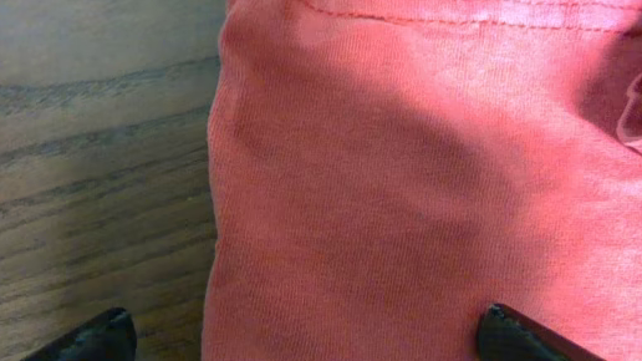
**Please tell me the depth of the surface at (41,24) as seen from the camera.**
11.1 cm

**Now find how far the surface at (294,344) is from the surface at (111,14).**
10.1 cm

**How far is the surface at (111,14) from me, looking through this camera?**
11.1 cm

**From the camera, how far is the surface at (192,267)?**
10.3 cm

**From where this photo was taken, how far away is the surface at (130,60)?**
10.9 cm

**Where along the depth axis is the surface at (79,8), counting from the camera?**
11.1 cm

